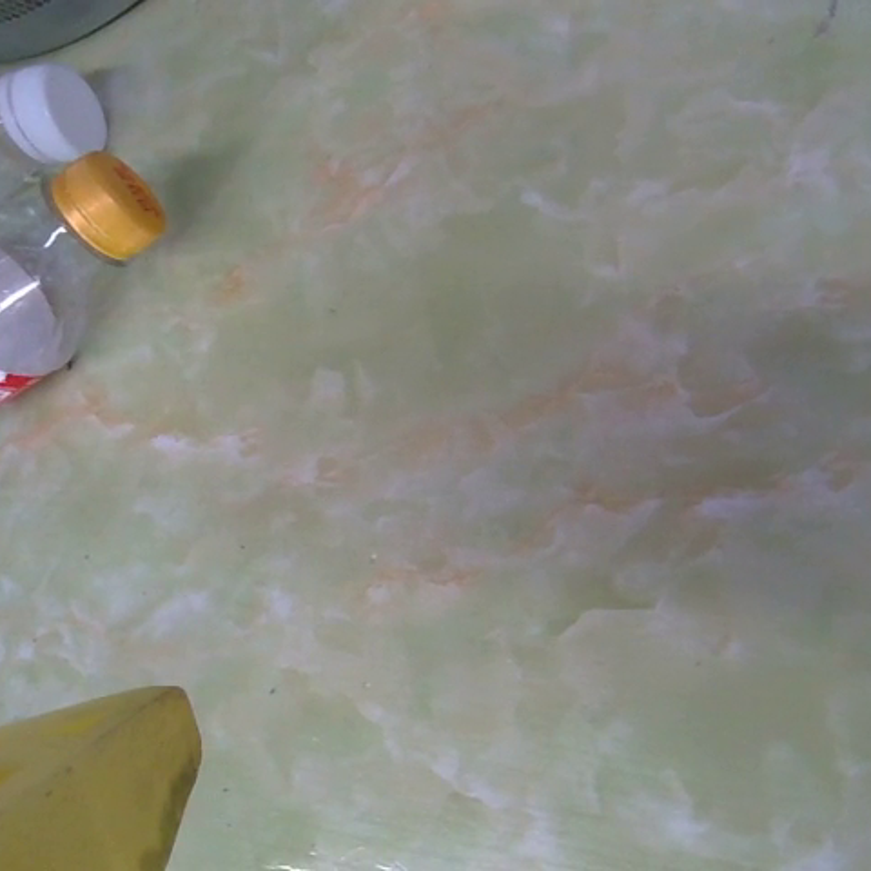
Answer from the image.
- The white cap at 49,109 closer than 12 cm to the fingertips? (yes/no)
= No
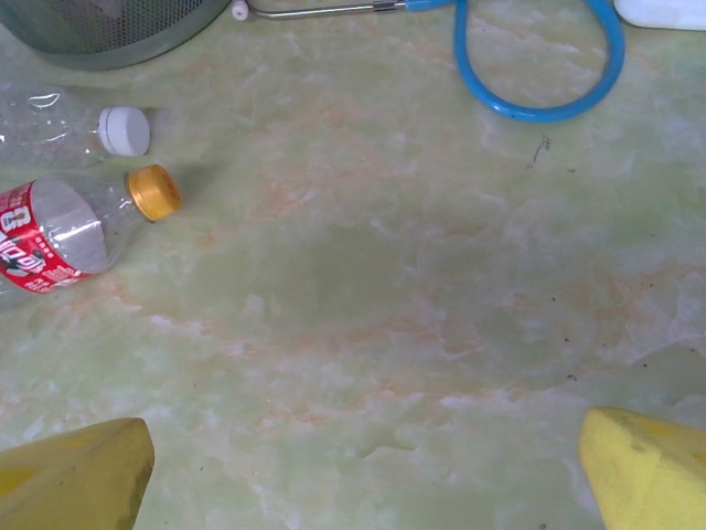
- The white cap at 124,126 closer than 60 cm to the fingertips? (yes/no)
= Yes
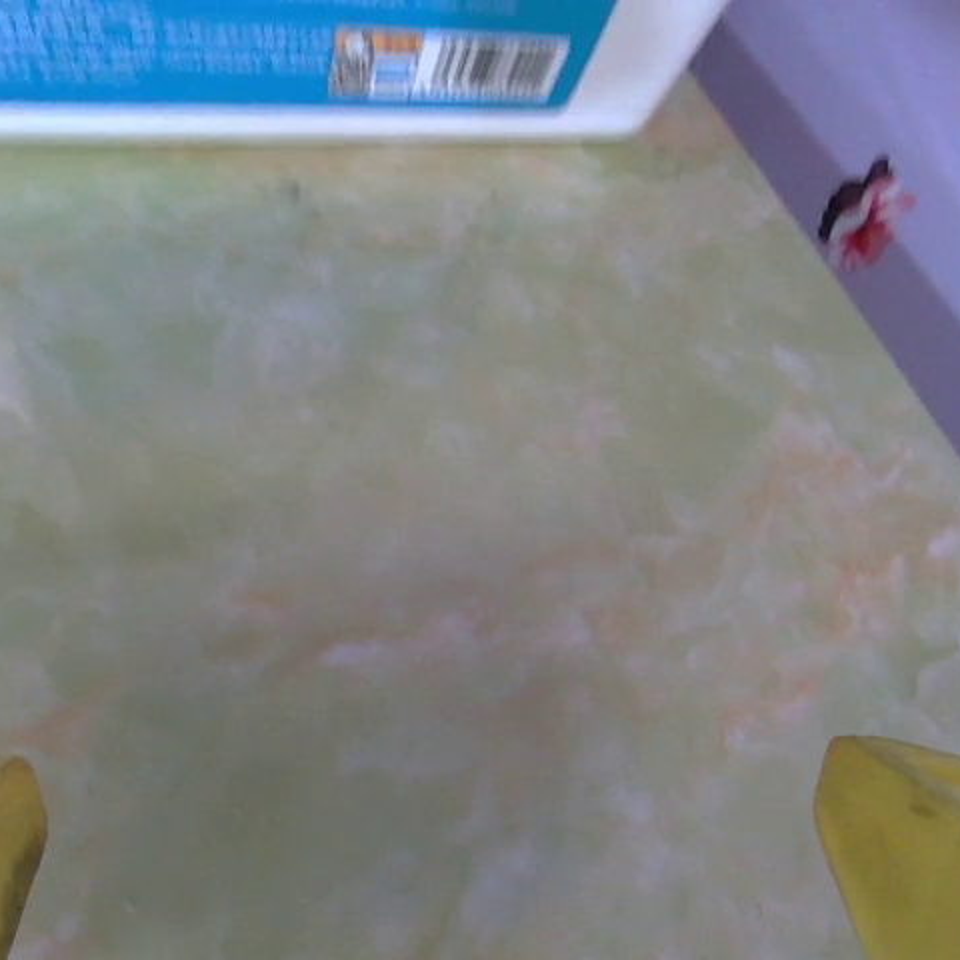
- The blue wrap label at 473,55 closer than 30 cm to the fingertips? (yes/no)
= Yes
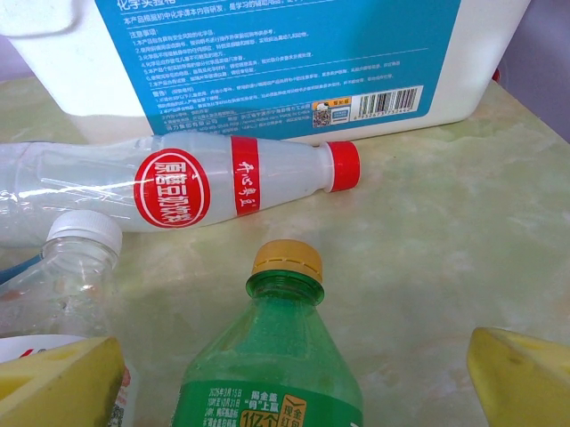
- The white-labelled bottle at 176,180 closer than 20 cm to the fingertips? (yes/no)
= Yes
